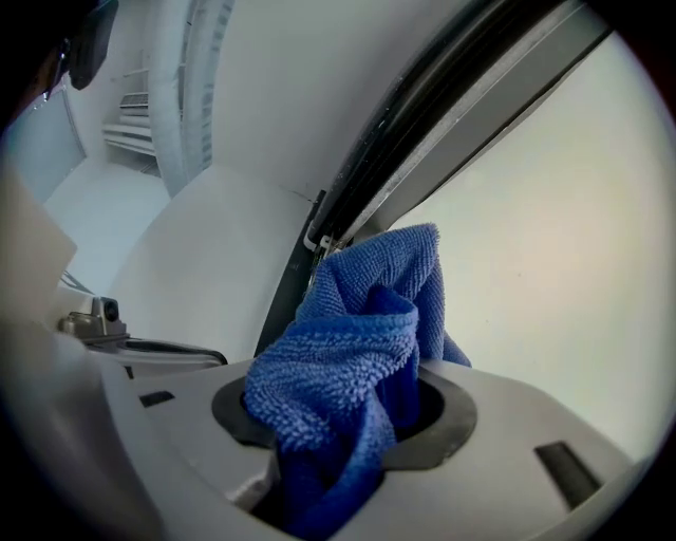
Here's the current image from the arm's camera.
greater camera distance (the cloth seen at <359, 339>, the spot at <279, 188>): the spot at <279, 188>
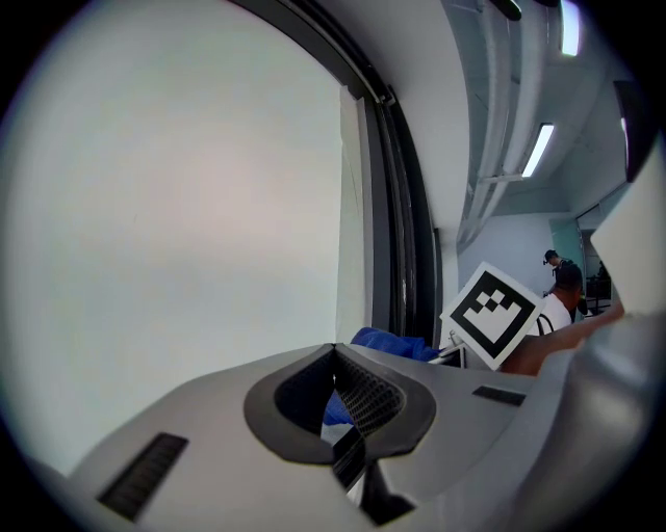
greater camera distance (the spot at <412, 315>, the bunched blue cloth seen at <391, 344>): the spot at <412, 315>
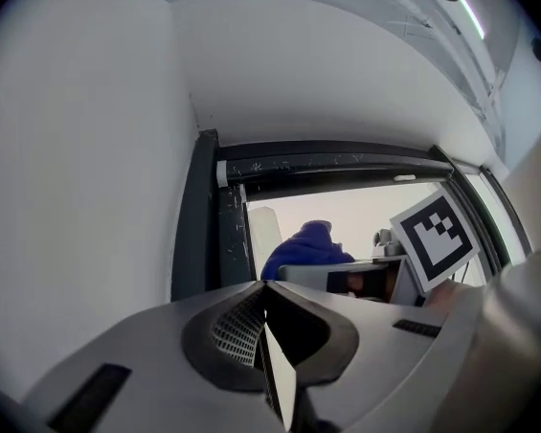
greater camera distance (the spot at <198, 299>, the cloth seen at <307, 246>): the cloth seen at <307, 246>
